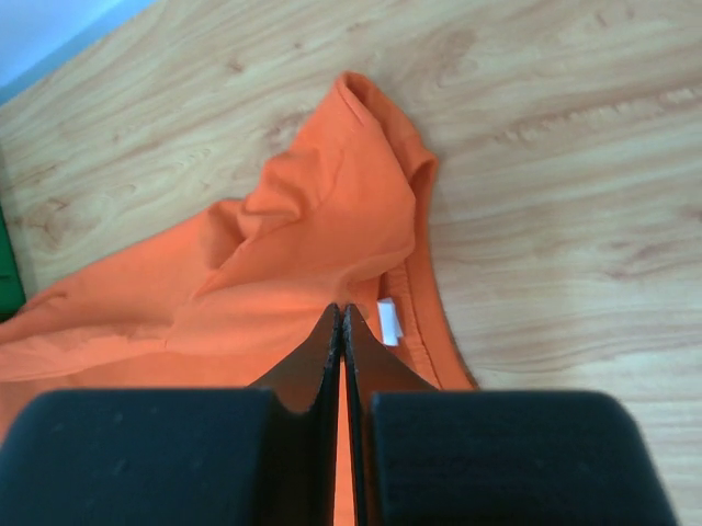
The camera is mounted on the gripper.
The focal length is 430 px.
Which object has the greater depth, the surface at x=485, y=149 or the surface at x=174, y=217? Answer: The surface at x=174, y=217 is the more distant one.
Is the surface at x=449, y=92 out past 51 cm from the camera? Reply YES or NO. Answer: NO
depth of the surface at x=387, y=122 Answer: I'd say 25.4 cm.
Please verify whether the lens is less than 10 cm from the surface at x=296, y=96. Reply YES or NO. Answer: NO
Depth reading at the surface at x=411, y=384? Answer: Looks like 8.4 cm.
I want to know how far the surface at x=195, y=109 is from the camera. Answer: 34.2 cm or so.
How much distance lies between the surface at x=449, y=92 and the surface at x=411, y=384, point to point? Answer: Roughly 21.2 cm.
